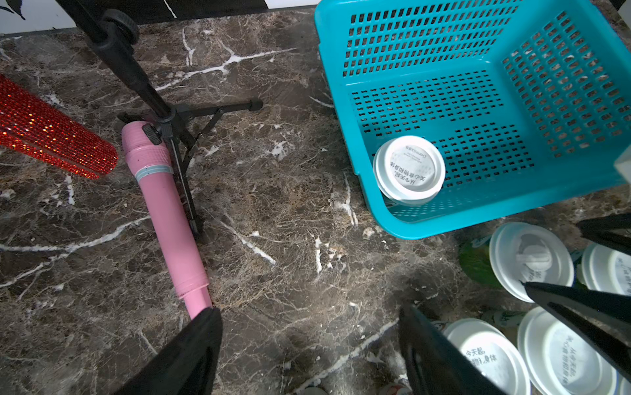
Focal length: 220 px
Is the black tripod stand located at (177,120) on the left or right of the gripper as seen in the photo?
left
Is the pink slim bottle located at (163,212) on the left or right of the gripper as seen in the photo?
left
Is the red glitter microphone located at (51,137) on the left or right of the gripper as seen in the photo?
left
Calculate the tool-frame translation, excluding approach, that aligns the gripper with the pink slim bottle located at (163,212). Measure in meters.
0.161 left, 0.041 down
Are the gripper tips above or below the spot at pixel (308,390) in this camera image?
above
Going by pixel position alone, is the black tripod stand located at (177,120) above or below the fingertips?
above
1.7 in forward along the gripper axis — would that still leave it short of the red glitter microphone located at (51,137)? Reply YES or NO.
YES
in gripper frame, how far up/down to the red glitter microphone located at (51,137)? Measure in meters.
0.047 up
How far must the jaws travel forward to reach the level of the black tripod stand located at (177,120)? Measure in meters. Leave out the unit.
0.177
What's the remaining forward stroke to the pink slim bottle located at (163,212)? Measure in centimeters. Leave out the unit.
14.6
